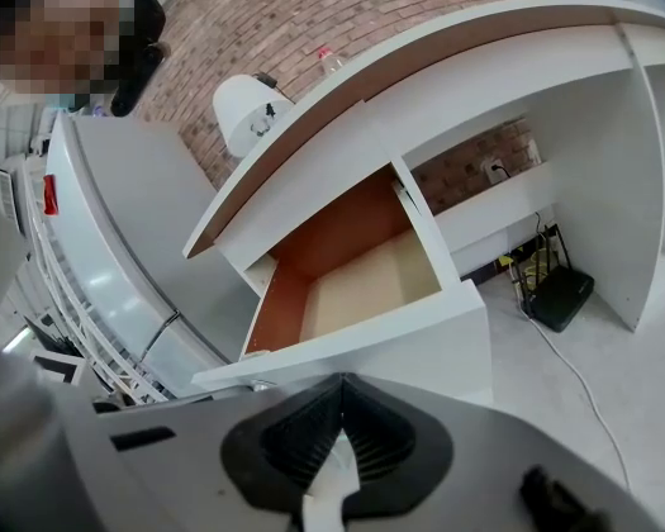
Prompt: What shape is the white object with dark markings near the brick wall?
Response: Roughly cylindrical

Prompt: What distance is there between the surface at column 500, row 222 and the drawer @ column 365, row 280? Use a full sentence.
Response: From the surface at column 500, row 222 to the drawer @ column 365, row 280 it is 595 mm.

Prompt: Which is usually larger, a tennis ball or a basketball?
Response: A basketball

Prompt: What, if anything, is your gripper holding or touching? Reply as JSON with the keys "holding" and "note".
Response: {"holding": "unclear", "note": "A white shape shows between the black ribbed fingers, but I can't tell whether it is being held."}

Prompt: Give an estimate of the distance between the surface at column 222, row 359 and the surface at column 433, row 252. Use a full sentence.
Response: The actual distance between the surface at column 222, row 359 and the surface at column 433, row 252 is close to 575 mm.

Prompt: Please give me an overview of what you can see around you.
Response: I see a white desk with an open, empty-looking drawer that has a reddish-brown interior, against a brick-patterned wall. A black device with antennas and a white cable sit on the pale floor to the right, and a large pale, glossy appliance-like object stands to the left. My gripper's black ribbed fingers are at the bottom of the view.

